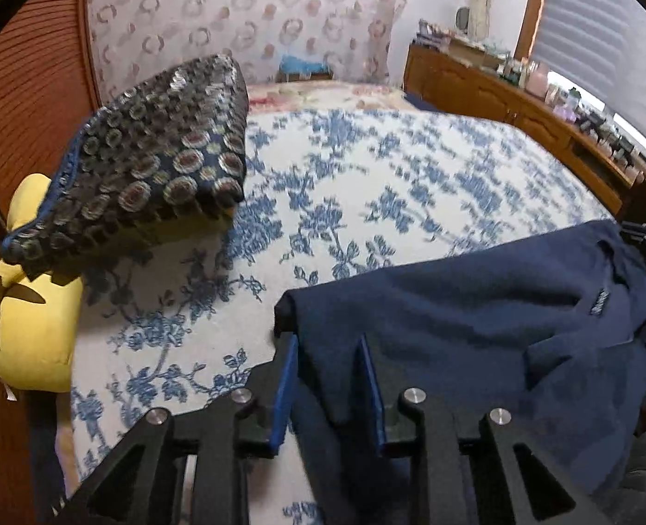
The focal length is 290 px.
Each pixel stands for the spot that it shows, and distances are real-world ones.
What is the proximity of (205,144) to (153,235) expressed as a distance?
6.5 cm

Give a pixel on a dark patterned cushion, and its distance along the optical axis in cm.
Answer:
(148, 164), 12.1 cm

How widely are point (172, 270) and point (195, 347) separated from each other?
58 mm

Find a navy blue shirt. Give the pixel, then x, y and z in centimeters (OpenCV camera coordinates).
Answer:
(472, 313), at (8.8, 3.0, 15.0)

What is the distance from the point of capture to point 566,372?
0.112 metres

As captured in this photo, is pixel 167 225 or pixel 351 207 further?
pixel 351 207

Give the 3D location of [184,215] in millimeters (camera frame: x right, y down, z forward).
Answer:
(-76, -26, 141)

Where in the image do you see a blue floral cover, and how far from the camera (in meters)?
(379,182), 0.246 meters

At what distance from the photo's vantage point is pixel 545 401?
0.109 meters

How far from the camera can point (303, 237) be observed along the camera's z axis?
0.195 meters

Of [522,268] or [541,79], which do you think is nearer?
[522,268]

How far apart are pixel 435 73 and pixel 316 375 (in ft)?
7.439

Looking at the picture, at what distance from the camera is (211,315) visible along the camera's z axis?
0.151m

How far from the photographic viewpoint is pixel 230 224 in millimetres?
179

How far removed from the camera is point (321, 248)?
190 millimetres

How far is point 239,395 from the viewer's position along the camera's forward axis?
0.241 feet

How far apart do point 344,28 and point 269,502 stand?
232.6 cm

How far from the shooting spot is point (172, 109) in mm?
181

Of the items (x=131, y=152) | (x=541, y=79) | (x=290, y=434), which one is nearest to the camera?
(x=290, y=434)

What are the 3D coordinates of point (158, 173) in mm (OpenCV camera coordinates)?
(-82, -45, 120)

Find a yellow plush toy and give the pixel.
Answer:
(32, 332)
